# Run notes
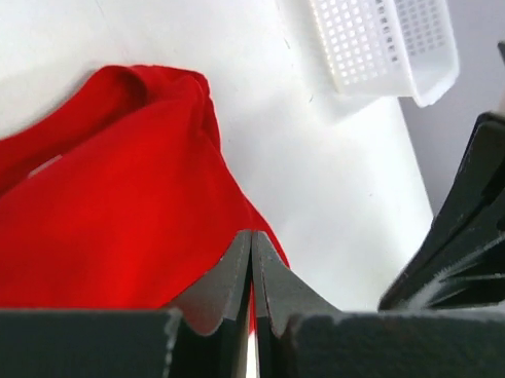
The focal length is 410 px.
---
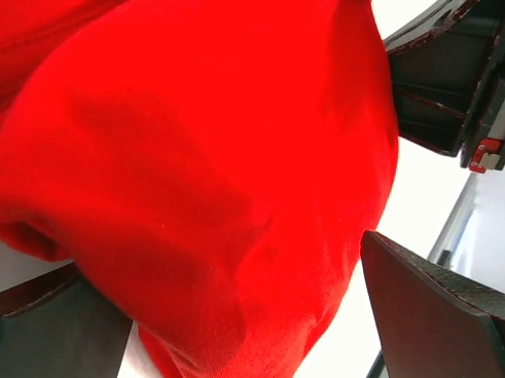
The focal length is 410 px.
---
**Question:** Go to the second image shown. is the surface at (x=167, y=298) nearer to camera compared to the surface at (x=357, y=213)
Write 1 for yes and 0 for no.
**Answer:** 1

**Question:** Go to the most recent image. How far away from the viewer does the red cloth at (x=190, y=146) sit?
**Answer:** I'd estimate 12.7 centimeters.

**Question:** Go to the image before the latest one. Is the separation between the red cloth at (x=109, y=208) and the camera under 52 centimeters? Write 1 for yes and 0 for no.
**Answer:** 1

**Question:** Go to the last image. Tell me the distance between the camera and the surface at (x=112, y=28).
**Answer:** The camera is 10.6 centimeters from the surface at (x=112, y=28).

